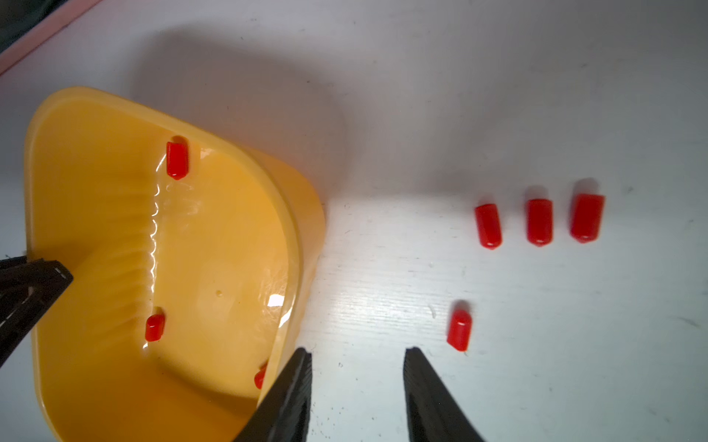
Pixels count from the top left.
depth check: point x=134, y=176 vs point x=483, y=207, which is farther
point x=134, y=176
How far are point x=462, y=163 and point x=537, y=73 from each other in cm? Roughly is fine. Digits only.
5
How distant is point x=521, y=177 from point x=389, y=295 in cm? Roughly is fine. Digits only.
10
